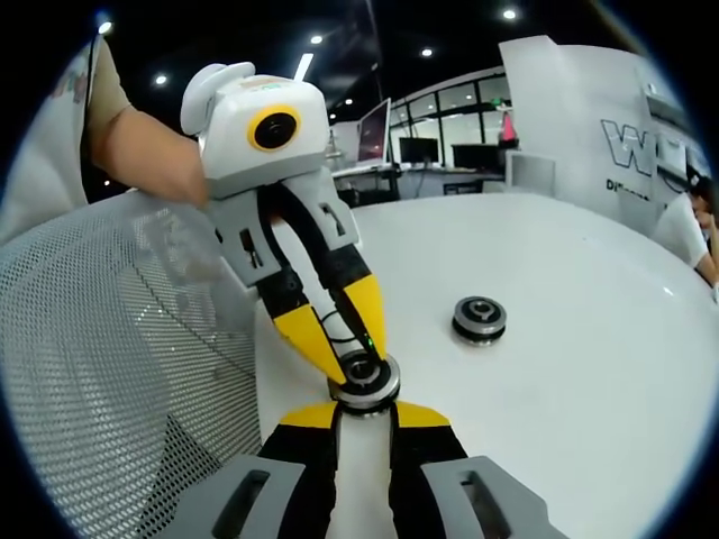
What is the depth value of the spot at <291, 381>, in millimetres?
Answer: Approximately 146 mm.
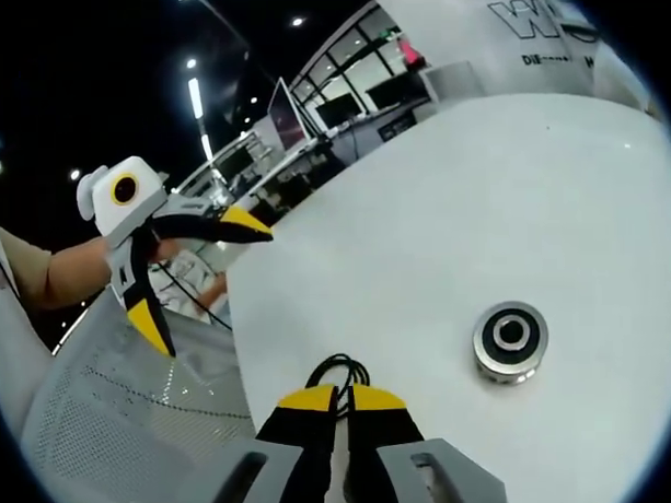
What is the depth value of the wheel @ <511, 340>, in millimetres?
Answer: Approximately 80 mm.
